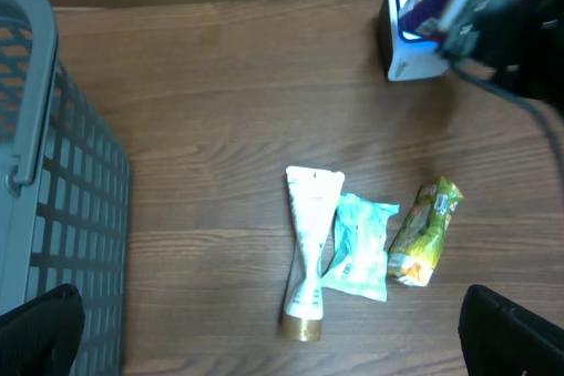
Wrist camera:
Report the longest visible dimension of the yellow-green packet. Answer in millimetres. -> The longest side of the yellow-green packet is approximately 137 mm.
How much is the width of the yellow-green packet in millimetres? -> The width across the yellow-green packet works out to 56 mm.
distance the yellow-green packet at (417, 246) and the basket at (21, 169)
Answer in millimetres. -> The estimated distance from the basket at (21, 169) to the yellow-green packet at (417, 246) is 395 mm.
